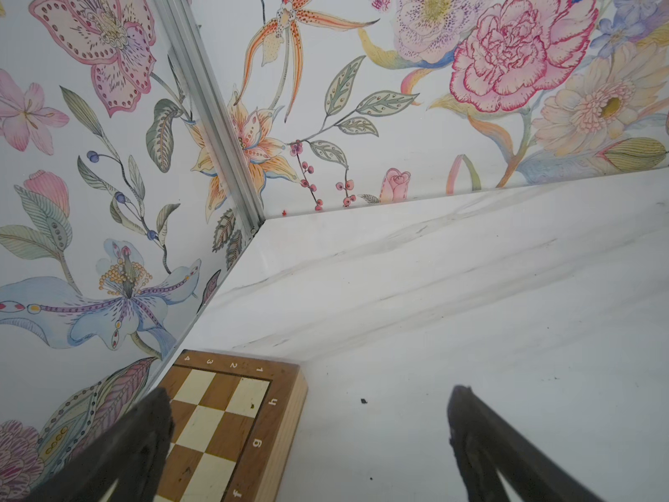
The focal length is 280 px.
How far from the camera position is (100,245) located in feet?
1.019

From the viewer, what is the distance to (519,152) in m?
0.435

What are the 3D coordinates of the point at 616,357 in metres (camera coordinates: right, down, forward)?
(0.190, 0.067, 0.210)

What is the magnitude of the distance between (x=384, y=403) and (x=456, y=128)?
15.02 inches

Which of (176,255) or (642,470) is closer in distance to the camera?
(642,470)

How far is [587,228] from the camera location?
31.8 cm

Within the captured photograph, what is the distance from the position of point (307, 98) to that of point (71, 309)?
16.05 inches

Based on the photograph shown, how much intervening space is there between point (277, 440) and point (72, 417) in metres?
0.260

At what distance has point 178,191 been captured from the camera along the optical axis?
0.424m

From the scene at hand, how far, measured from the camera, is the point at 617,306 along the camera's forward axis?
240 millimetres

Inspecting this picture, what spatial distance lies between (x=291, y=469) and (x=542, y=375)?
0.182 meters

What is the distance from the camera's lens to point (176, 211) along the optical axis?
0.417m

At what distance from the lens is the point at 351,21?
15.12 inches

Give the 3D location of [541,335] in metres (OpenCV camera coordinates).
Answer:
(0.157, 0.061, 0.232)

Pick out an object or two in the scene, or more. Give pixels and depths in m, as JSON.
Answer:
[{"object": "chessboard", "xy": [233, 417], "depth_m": 0.195}]

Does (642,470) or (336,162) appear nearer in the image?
(642,470)

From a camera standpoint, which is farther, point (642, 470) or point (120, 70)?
point (120, 70)

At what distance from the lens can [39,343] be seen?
25.0cm
